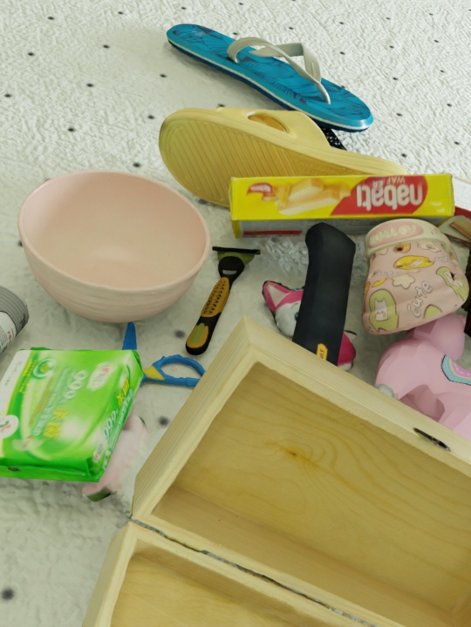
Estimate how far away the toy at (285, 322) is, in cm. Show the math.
Edges: (263, 283), (351, 368)
Physical size across the view ≈ 10.7 cm
Apparent size = √((351 - 263)² + (368 - 283)²) = 122 px
Focal length ≈ 800 px
Distance = focal length × physical size / apparent size = 800 × 10.7 / 122 = 70.2 cm
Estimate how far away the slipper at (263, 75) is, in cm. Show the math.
Edges: (178, 24), (370, 126)
Physical size across the view ≈ 26.3 cm
Apparent size = √((370 - 178)² + (126 - 24)²) = 217 px
Distance = focal length × physical size / apparent size = 800 × 26.3 / 217 = 97.0 cm
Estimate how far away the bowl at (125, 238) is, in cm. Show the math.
Edges: (19, 239), (209, 239)
Physical size across the view ≈ 15.9 cm
Apparent size = 209 - 19 = 190 px
Distance = focal length × physical size / apparent size = 800 × 15.9 / 190 = 66.9 cm
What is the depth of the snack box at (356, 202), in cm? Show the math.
Edges: (229, 208), (454, 200)
Physical size across the view ≈ 21.0 cm
Apparent size = √((454 - 229)² + (208 - 200)²) = 225 px
Distance = focal length × physical size / apparent size = 800 × 21.0 / 225 = 74.7 cm
